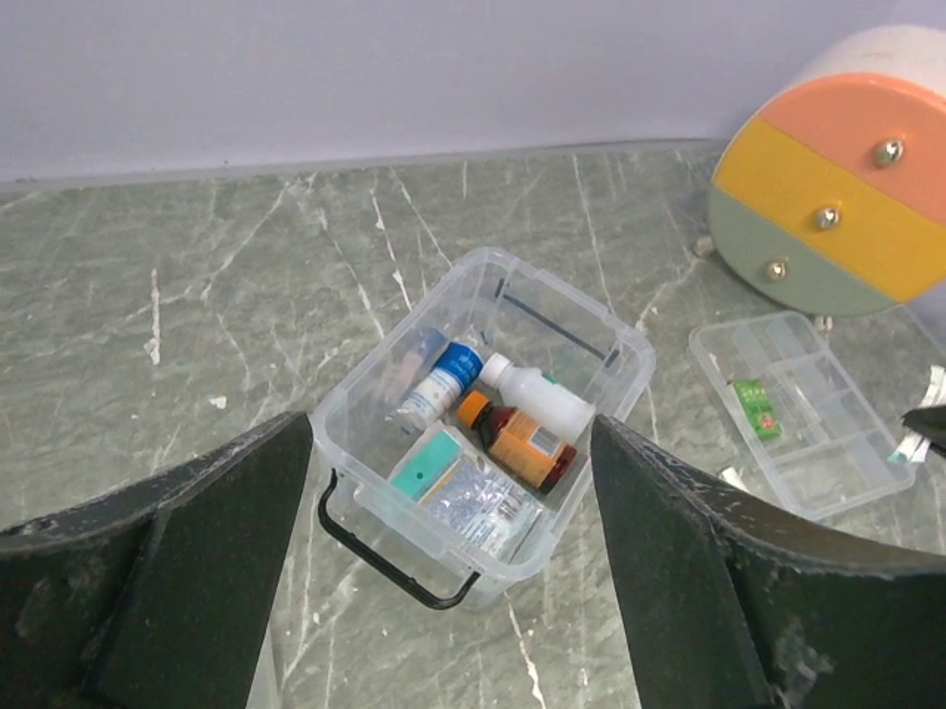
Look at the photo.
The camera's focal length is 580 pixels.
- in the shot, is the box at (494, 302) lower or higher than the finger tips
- higher
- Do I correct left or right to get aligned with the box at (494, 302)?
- right
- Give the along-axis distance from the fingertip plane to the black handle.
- 4.1 centimeters
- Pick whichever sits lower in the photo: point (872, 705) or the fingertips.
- point (872, 705)
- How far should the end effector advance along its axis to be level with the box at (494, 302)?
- 27.6 centimeters
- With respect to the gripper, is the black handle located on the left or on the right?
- left
